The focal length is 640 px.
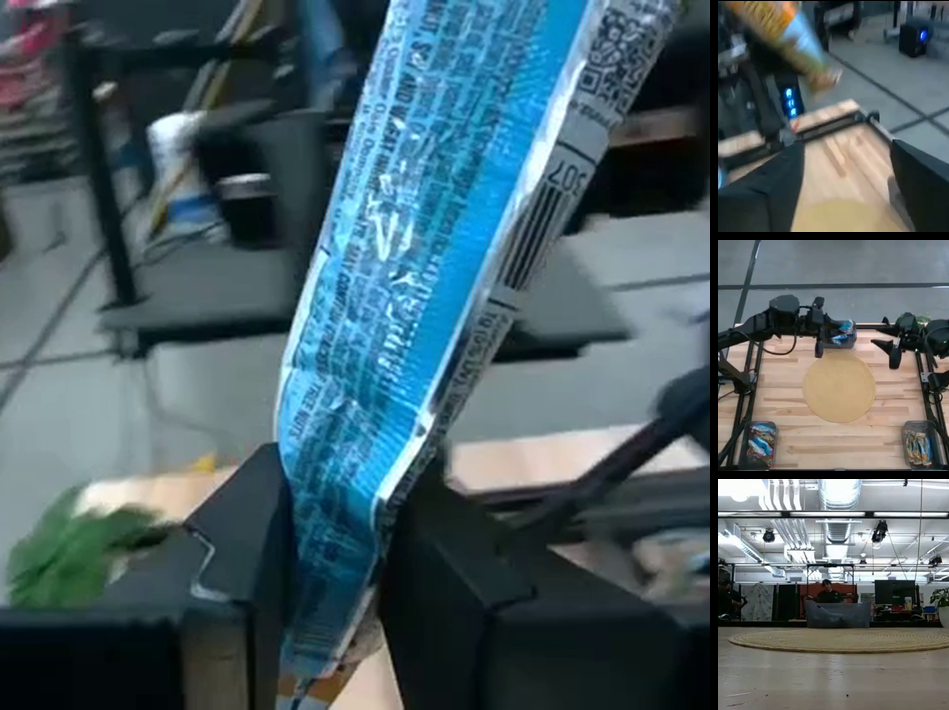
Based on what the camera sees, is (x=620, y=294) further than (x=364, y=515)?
Yes

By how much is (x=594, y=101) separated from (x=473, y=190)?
16 mm

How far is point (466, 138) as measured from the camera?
3.13 inches

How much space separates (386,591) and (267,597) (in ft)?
0.105

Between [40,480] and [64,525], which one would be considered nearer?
[64,525]

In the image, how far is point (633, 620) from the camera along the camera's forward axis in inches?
1.61

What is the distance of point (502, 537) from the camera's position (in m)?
0.074

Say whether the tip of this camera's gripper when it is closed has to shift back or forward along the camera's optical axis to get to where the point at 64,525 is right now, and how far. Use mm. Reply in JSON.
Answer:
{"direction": "forward", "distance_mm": 480}

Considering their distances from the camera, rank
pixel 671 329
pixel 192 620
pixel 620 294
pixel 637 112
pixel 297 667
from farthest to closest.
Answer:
1. pixel 620 294
2. pixel 671 329
3. pixel 637 112
4. pixel 297 667
5. pixel 192 620

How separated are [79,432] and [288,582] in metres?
2.524

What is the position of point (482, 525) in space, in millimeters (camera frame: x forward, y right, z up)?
(78, 15, -20)

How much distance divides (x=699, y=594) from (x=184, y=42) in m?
0.914

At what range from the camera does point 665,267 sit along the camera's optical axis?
10.286 ft

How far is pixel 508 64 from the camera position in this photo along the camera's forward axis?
0.076 m

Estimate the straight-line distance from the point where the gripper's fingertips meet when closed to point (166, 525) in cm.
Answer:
68.8

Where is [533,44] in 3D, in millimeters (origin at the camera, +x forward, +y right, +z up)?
(75, 20, 35)

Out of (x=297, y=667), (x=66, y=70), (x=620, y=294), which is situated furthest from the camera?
(x=620, y=294)

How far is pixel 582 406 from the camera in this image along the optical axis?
2185mm

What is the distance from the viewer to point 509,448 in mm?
828

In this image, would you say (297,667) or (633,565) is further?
(633,565)

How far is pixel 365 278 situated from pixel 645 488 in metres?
0.708

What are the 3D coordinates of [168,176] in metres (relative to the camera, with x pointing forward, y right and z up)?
(1.141, -0.344, 0.328)

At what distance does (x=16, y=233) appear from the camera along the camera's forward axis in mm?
4409

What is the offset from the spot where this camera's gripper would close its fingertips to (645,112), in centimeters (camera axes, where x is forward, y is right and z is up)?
(10.3, 9.5, 9.6)

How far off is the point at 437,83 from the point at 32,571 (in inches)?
23.71

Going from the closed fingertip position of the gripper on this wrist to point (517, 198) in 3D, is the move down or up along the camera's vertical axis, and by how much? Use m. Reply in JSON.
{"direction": "up", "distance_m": 0.038}

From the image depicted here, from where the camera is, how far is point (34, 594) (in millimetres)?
538
